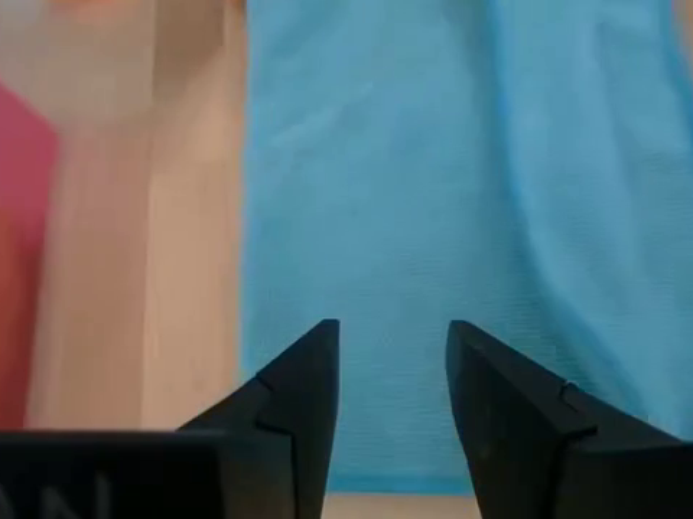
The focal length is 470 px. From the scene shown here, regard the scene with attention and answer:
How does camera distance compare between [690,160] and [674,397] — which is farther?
[690,160]

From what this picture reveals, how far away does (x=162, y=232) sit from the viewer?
0.783 ft

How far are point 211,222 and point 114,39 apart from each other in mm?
161

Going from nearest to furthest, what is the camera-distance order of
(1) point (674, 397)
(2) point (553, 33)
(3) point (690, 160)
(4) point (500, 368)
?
1. (4) point (500, 368)
2. (1) point (674, 397)
3. (3) point (690, 160)
4. (2) point (553, 33)

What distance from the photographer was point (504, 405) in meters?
0.073

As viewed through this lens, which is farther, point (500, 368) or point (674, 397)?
point (674, 397)

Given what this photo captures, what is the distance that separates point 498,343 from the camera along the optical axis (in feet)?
0.297

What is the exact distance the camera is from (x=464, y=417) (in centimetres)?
9.1

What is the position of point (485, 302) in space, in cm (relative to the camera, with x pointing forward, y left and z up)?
(18.0, -5.4, -1.7)

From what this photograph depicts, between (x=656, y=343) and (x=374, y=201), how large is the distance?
0.120m

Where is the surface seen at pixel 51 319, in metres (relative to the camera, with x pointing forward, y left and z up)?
(0.243, 0.153, -0.031)

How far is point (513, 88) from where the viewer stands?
20.3 cm

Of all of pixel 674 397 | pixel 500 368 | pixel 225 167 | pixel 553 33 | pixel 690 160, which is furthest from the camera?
pixel 225 167

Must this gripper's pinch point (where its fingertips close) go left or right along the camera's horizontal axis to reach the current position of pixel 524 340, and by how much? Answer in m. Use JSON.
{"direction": "right", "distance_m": 0.054}

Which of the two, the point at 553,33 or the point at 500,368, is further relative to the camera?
the point at 553,33

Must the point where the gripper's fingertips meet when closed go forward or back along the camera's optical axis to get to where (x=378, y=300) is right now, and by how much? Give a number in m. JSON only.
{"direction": "forward", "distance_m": 0.084}

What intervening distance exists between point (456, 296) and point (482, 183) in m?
0.049

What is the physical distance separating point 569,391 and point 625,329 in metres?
0.114

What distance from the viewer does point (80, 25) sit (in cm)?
31.4

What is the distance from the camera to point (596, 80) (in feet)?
0.635

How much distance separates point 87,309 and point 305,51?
0.571 ft

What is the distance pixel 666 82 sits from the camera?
7.27 inches

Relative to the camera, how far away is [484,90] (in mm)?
207

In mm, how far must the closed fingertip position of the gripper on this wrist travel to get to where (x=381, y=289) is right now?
85

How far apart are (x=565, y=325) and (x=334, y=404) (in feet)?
0.369

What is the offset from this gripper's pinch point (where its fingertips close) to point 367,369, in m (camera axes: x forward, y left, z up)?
(0.077, 0.003, -0.024)

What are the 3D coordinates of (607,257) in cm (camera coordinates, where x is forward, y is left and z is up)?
(17.2, -9.7, 0.1)
